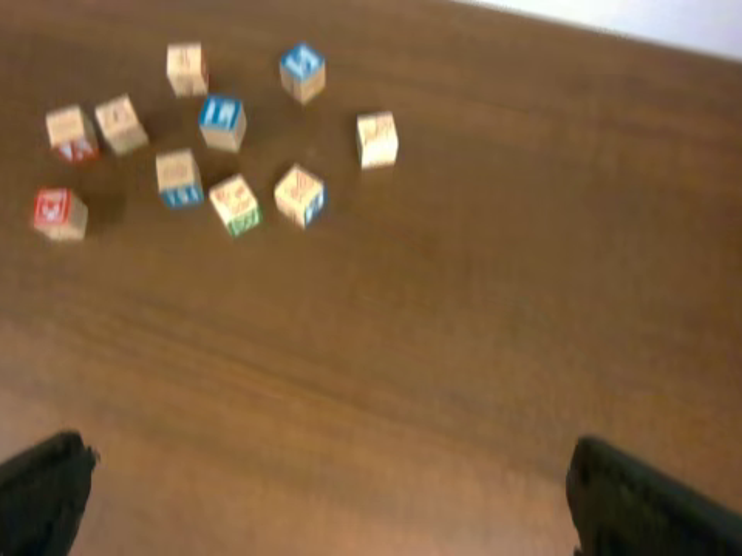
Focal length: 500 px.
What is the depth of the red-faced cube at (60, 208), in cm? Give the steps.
Physical span ~ 4.3 cm
Edges: (60, 189), (60, 240)
Span in pixels = 240 - 189 = 51 px
Distance from the camera = focal length * physical span / span in pixels = 500 * 4.3 / 51 = 42.2 cm
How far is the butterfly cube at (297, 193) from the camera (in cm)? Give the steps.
Physical span ~ 4.0 cm
Edges: (281, 179), (319, 211)
Span in pixels = sqrt((319 - 281)**2 + (211 - 179)**2) = 50 px
Distance from the camera = focal length * physical span / span in pixels = 500 * 4.0 / 50 = 40.0 cm
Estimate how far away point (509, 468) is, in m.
0.365
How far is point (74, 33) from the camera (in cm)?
49.3
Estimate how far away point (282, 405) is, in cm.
38.2
